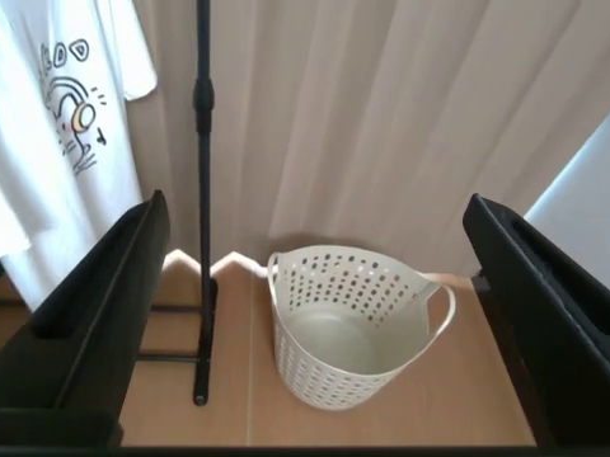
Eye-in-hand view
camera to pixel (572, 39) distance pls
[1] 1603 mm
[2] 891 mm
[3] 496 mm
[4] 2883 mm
2
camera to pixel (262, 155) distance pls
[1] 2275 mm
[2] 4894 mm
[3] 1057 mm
3
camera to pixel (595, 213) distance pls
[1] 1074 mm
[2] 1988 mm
1
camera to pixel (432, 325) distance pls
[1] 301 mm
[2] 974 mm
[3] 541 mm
2
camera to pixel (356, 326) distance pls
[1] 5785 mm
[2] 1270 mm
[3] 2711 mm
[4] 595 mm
2
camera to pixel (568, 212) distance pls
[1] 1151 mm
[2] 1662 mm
1
